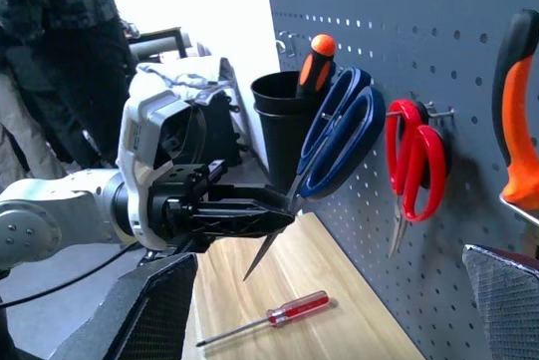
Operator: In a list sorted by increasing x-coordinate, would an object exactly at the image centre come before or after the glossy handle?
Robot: before
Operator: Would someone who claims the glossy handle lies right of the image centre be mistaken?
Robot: no
